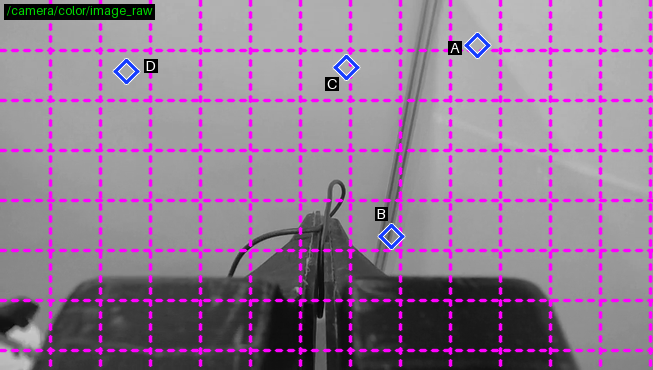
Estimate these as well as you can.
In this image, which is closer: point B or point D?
point D

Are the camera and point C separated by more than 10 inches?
yes

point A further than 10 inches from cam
yes

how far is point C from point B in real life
20.7 inches

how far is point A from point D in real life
27.0 inches

